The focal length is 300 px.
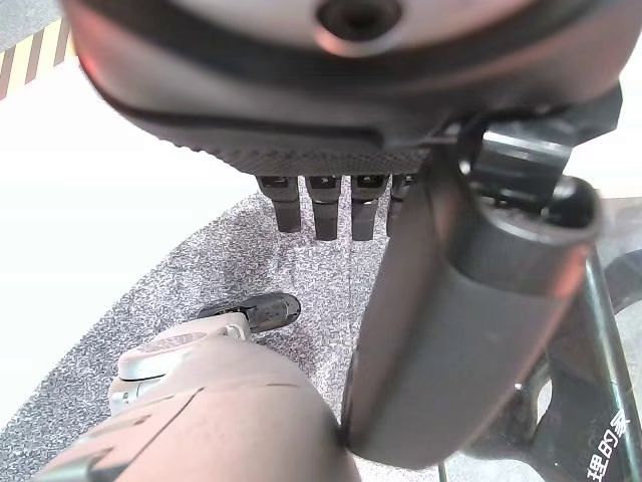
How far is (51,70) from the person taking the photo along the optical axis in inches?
21.60

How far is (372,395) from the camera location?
8.1 centimetres

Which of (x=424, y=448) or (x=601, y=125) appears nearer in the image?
(x=601, y=125)

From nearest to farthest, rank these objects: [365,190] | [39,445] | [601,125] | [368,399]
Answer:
[601,125]
[368,399]
[365,190]
[39,445]

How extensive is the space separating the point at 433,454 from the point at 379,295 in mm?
50

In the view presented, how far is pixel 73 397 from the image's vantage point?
508mm

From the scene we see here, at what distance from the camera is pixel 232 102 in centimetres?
5.4

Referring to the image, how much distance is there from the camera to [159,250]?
1.851 feet

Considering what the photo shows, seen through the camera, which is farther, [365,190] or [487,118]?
[365,190]

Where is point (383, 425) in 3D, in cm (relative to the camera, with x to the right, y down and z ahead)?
(1.2, 4.6, 8.3)

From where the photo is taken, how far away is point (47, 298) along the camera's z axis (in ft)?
1.695

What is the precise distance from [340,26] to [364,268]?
605mm

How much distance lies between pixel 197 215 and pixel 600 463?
27.07 inches

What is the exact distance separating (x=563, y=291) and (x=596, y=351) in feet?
1.397

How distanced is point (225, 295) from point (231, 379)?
0.467m

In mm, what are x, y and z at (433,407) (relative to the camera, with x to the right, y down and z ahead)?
(23, 38, 76)

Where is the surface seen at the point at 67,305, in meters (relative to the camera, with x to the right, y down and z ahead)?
(-0.467, 0.088, 0.522)

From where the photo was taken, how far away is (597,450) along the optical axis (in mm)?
340

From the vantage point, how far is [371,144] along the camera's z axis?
62 millimetres

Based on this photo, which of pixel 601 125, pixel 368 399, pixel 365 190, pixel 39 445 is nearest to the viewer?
pixel 601 125

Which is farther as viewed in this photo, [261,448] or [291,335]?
[291,335]

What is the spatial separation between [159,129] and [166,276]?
579 millimetres

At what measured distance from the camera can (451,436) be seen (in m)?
0.080
